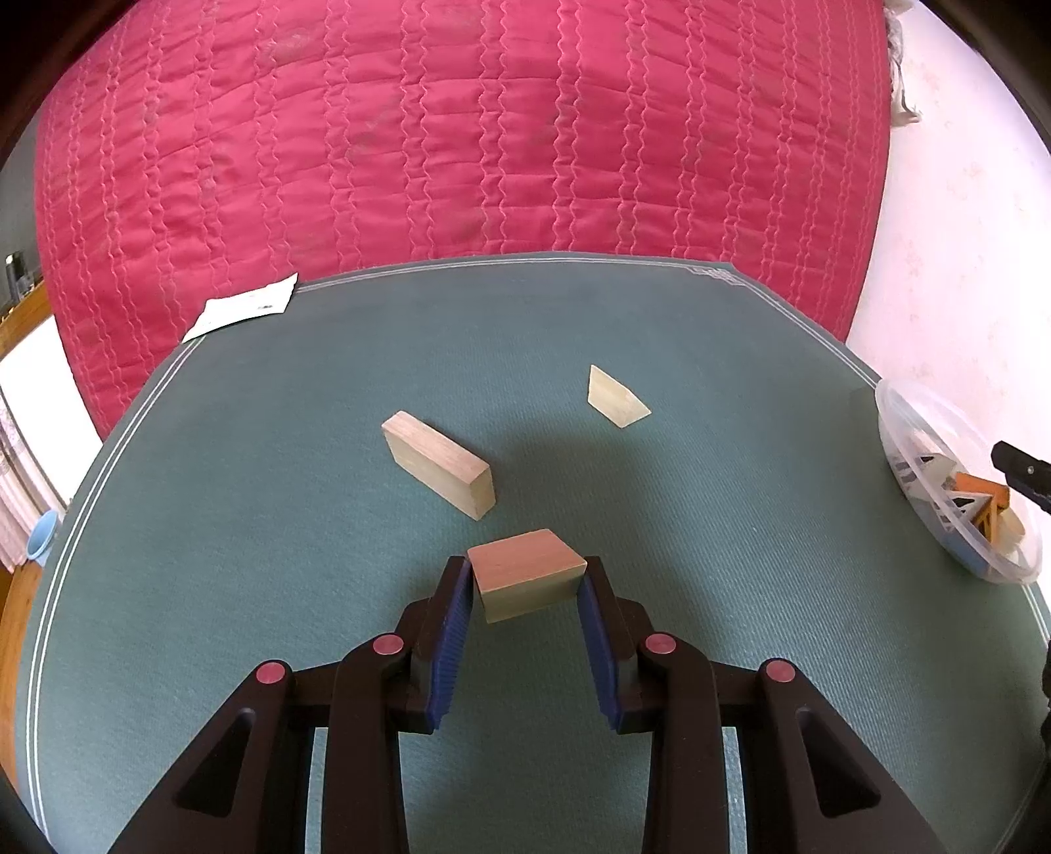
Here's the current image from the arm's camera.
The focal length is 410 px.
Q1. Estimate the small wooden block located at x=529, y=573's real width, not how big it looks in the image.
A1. About 1.3 inches.

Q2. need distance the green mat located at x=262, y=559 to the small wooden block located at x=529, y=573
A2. About 5.3 inches.

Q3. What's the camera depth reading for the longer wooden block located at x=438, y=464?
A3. About 6.5 inches.

